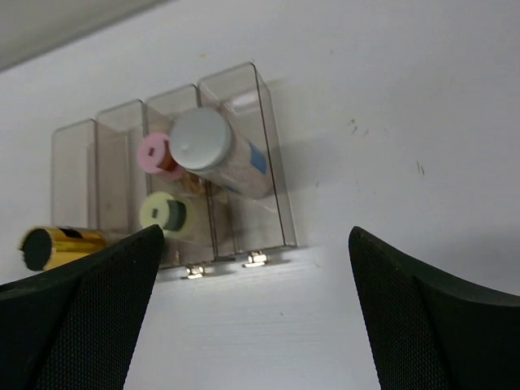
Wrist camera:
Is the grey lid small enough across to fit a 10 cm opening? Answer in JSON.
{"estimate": true}
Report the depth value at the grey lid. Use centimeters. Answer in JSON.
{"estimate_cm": 26.9}
